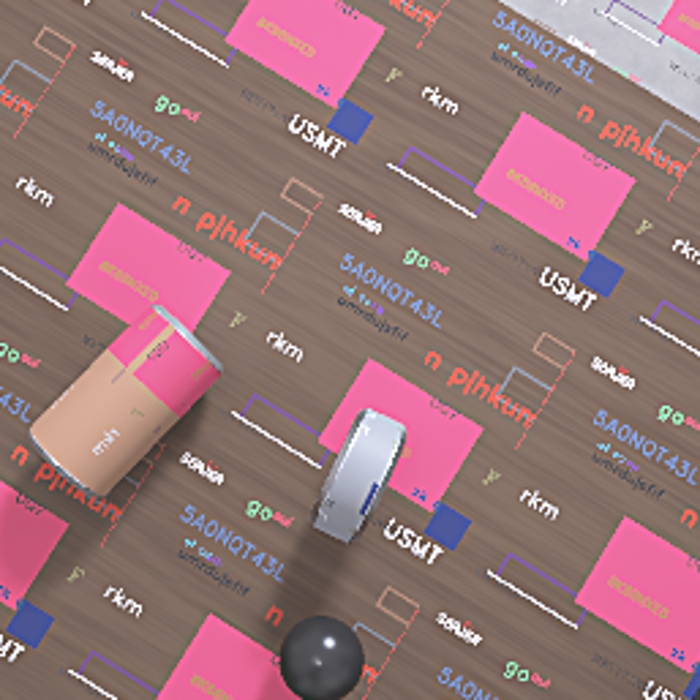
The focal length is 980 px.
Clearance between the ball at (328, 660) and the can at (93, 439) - 0.150 m
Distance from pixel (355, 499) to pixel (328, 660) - 0.106 m
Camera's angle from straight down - 9 degrees
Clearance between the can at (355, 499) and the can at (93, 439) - 0.093 m
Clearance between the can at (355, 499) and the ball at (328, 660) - 0.051 m
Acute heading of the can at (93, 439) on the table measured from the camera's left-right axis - 47 degrees
